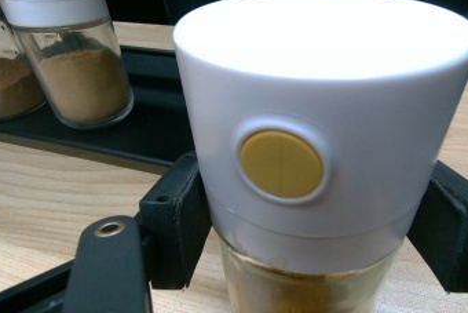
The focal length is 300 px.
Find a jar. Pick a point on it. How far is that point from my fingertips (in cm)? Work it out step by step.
Where the fingertips would meet: at (302, 165), depth ≈ 11.2 cm
Jar: at (59, 19), depth ≈ 17.7 cm
Ahead = object depth - fingertip depth = 17.7 - 11.2 = 6.5 cm
Right of the fingertips ≈ -13.9 cm
Down from the fingertips ≈ -8.2 cm
Distance = sqrt(ahead^2 + right^2 + down^2) = sqrt(6.5^2 + (-13.9)^2 + (-8.2)^2) = 17.4 cm
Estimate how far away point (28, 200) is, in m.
0.178
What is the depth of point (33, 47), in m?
0.185
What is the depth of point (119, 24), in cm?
51.7
